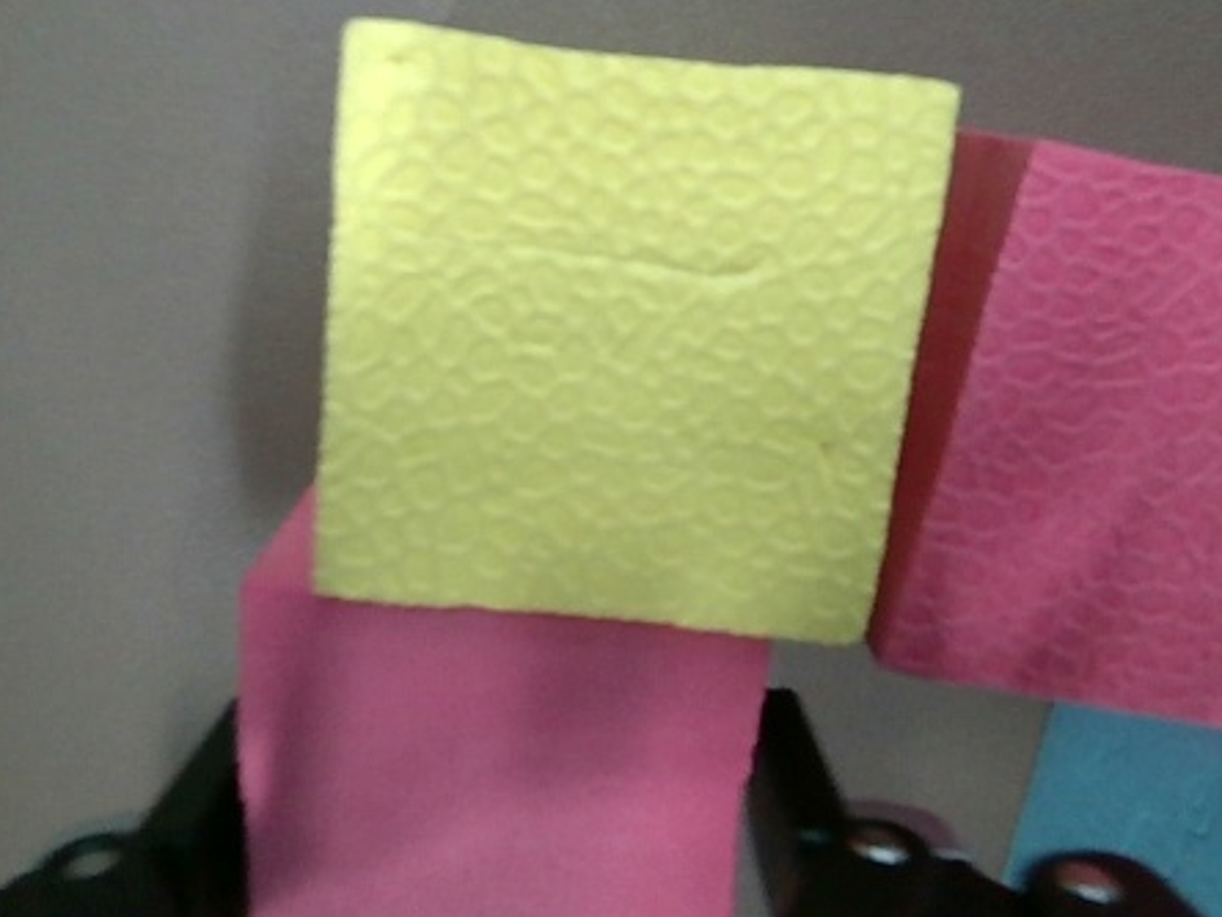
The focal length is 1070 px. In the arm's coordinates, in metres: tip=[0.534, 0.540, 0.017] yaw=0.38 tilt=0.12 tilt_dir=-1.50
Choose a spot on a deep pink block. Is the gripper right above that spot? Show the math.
Deep pink block: pixel (499, 802)
Where the gripper would land: (516, 725)
Gap right in the image ~ 0.002 m
Gap up in the image ~ 0.015 m (measured parallel to the ground, though from here the point appears below the landing spot)
Image right, in the arm's axes = (cos(yaw), sin(yaw)) = (cos(0.38), sin(0.38)) = (0.929, 0.371)
Image up, in the arm's axes = (-sin(yaw), cos(yaw)) = (-0.371, 0.929)
Move = gap right * image right + gap up * image up = 0.002 * (0.929, 0.371) + 0.015 * (-0.371, 0.929) = (-0.004, 0.015) m
New position = tip + move = (0.534, 0.540) + (-0.004, 0.015) = (0.530, 0.555) m
Length of the move = sqrt((-0.004)**2 + 0.015**2) = 0.016 m
Lined up (within 0.02 m)? 0.016 < 0.02, so yes
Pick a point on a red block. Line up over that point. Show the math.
Red block: pixel (1157, 472)
Where the gripper would land: (516, 725)
Gap right in the image ~ 0.072 m
Gap up in the image ~ 0.055 m
Image right, in the arm's axes = (cos(yaw), sin(yaw)) = (cos(0.38), sin(0.38)) = (0.929, 0.371)
Image up, in the arm's axes = (-sin(yaw), cos(yaw)) = (-0.371, 0.929)
Move = gap right * image right + gap up * image up = 0.072 * (0.929, 0.371) + 0.055 * (-0.371, 0.929) = (0.046, 0.078) m
New position = tip + move = (0.534, 0.540) + (0.046, 0.078) = (0.580, 0.618) m
Length of the move = sqrt(0.046**2 + 0.078**2) = 0.091 m
Lined up already (within 0.02 m)? 0.091 >= 0.02, so no
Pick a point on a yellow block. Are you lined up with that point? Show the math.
Yellow block: pixel (623, 389)
Where the gripper would land: (516, 725)
Gap right in the image ~ 0.016 m
Gap up in the image ~ 0.066 m
Image right, in the arm's axes = (cos(yaw), sin(yaw)) = (cos(0.38), sin(0.38)) = (0.929, 0.371)
Image up, in the arm's axes = (-sin(yaw), cos(yaw)) = (-0.371, 0.929)
Move = gap right * image right + gap up * image up = 0.016 * (0.929, 0.371) + 0.066 * (-0.371, 0.929) = (-0.010, 0.067) m
New position = tip + move = (0.534, 0.540) + (-0.010, 0.067) = (0.524, 0.607) m
Length of the move = sqrt((-0.010)**2 + 0.067**2) = 0.068 m
Lined up (within 0.02 m)? 0.068 >= 0.02, so no
